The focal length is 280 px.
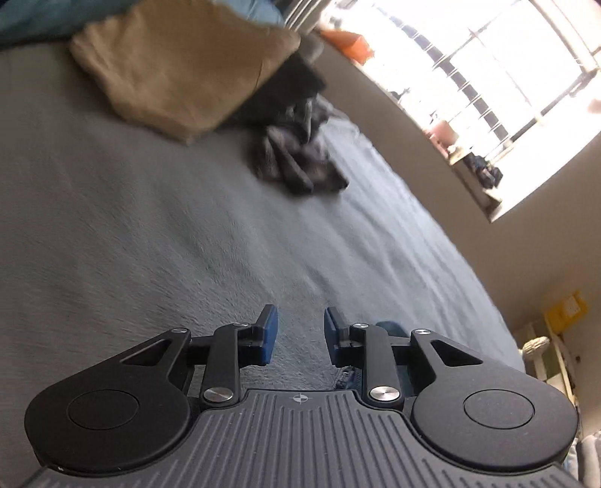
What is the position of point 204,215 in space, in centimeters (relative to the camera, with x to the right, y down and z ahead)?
(-7.6, -2.5, 21.1)

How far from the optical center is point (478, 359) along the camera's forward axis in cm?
6.9

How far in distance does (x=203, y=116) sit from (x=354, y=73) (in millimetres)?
1283

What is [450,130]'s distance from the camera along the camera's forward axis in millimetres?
1523

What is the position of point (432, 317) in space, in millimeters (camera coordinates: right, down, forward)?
(195, 105, 379)

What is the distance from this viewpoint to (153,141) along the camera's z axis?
0.215 metres

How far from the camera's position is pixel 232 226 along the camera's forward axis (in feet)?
0.740

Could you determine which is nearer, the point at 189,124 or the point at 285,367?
the point at 285,367

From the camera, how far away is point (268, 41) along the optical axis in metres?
0.294

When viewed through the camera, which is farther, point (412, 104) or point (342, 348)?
point (412, 104)

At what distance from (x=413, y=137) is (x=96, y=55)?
1388mm

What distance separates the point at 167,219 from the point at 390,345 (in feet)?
0.553

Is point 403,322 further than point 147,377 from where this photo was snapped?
Yes

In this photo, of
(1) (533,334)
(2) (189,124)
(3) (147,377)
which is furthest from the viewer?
(1) (533,334)

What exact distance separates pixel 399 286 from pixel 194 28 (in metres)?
0.443

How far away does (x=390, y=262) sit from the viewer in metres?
0.374

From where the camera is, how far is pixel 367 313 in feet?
0.894

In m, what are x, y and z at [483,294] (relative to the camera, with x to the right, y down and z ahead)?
(0.567, 0.146, 0.736)

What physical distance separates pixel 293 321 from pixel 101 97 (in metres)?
0.273

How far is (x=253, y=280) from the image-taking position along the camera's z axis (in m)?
0.207

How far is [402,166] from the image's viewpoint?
1.352 metres

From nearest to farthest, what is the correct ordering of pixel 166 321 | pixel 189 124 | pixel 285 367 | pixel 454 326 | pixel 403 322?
pixel 166 321 < pixel 285 367 < pixel 189 124 < pixel 403 322 < pixel 454 326

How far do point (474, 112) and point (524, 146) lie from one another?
468mm
